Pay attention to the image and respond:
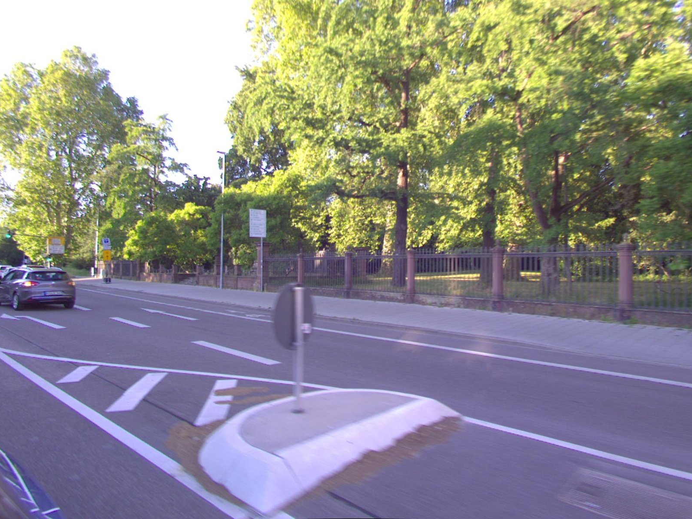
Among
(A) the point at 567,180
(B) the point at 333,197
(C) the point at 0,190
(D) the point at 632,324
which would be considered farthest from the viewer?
(C) the point at 0,190

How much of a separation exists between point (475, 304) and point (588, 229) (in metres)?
5.47

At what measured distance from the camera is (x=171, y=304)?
63.7ft

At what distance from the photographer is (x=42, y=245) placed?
58.1 m

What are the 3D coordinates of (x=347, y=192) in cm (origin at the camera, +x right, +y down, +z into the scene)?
(12, -313, 2075)

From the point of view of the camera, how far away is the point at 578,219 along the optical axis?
51.5 feet

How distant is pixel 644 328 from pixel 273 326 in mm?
9321

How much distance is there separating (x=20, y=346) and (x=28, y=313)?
7.60 m

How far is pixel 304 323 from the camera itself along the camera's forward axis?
12.7 metres

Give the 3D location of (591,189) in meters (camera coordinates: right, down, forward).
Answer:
(8.78, -2.44, 15.19)

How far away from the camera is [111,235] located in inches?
1824

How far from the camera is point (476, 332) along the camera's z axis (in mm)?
10255

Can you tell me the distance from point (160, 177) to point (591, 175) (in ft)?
148

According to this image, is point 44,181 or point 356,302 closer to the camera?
point 356,302

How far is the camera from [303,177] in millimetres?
26448

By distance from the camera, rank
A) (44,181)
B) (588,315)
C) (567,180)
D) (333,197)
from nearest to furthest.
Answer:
1. (588,315)
2. (567,180)
3. (333,197)
4. (44,181)

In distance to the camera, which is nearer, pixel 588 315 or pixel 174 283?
pixel 588 315

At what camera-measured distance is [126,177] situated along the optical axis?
51.3 metres

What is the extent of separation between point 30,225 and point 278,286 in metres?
58.7

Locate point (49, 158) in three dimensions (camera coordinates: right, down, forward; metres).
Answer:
(-35.21, -11.65, 52.36)

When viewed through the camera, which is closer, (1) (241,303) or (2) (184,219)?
(1) (241,303)

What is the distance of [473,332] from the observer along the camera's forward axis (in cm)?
1027

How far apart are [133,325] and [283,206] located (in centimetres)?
1490
